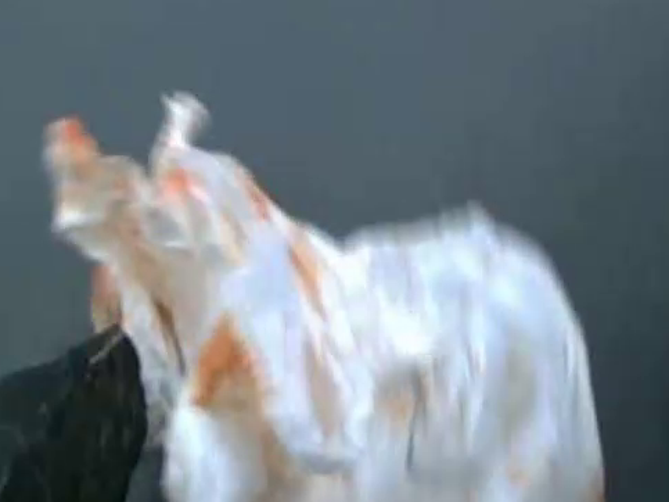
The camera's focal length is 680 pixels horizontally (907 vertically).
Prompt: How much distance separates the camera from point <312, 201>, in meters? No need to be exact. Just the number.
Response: 0.15

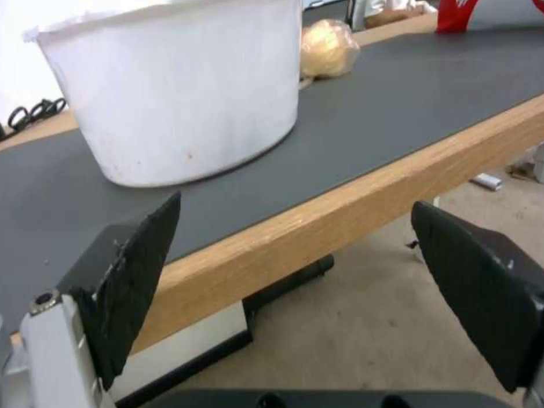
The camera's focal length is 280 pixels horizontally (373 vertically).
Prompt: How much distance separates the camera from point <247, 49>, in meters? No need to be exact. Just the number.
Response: 0.18

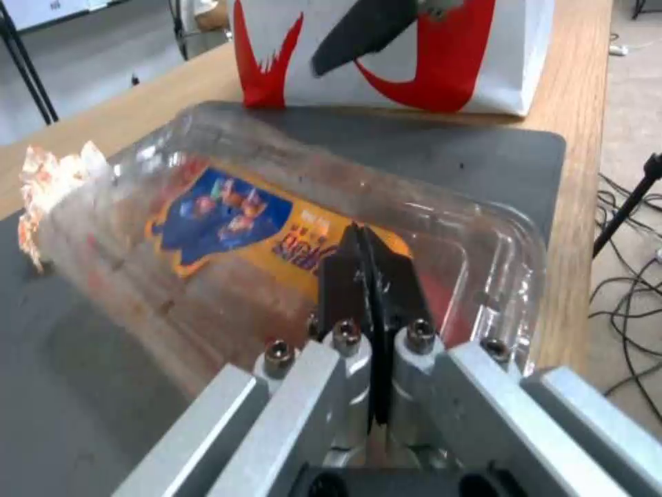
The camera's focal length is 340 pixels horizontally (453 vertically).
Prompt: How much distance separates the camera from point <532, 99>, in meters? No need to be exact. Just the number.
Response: 0.26

